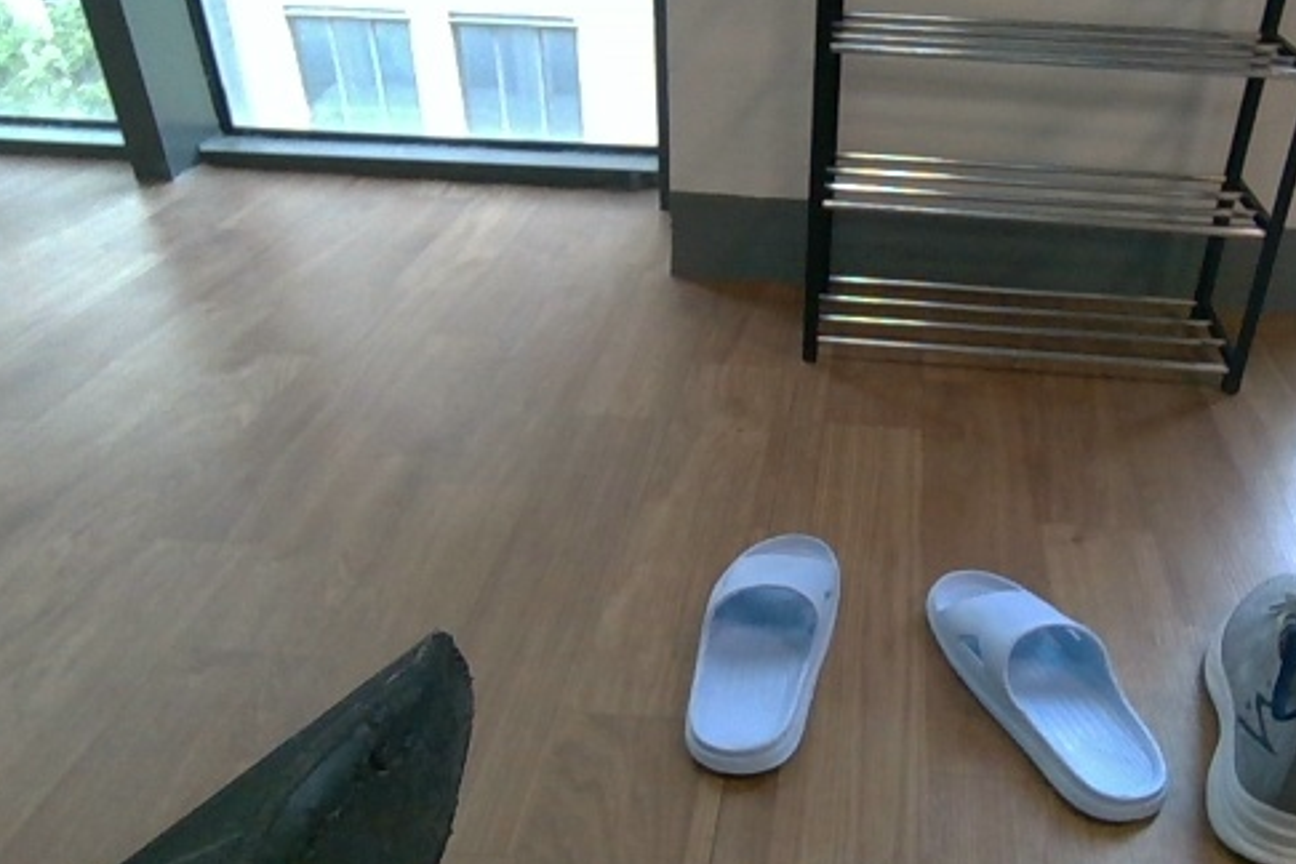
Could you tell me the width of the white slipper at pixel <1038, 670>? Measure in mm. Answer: Approximately 91 mm.
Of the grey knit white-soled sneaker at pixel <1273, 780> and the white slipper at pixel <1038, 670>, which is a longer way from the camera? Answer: The white slipper sits farther back.
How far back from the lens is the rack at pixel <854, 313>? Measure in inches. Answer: Somewhere near 51.3 in.
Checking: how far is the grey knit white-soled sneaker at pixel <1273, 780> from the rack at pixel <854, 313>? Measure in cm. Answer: That's roughly 78.8 cm.
